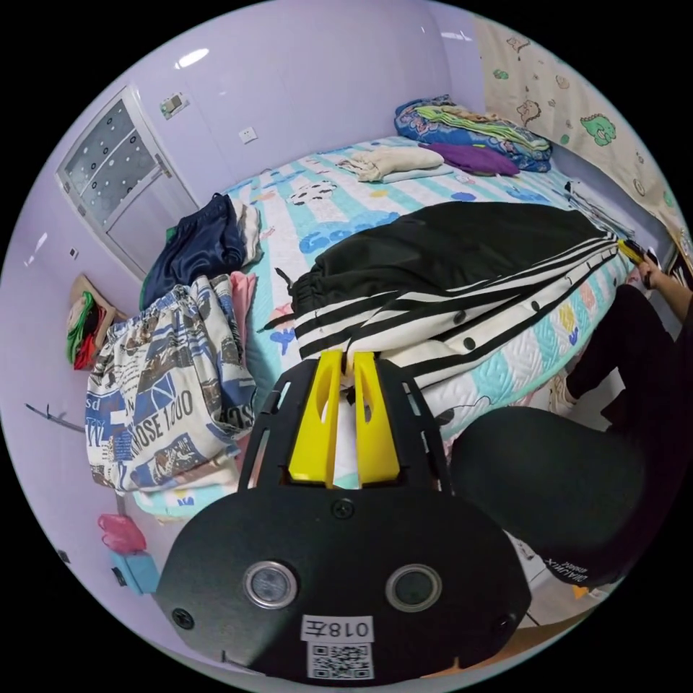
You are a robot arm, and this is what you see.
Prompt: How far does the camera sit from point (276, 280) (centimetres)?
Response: 41.3 centimetres

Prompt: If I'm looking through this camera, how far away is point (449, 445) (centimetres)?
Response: 27.4 centimetres

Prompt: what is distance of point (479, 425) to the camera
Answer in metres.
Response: 0.258 metres

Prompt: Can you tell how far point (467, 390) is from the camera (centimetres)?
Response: 25.9 centimetres

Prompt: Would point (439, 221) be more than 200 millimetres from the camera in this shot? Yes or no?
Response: yes

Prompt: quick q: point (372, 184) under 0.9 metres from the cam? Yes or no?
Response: yes

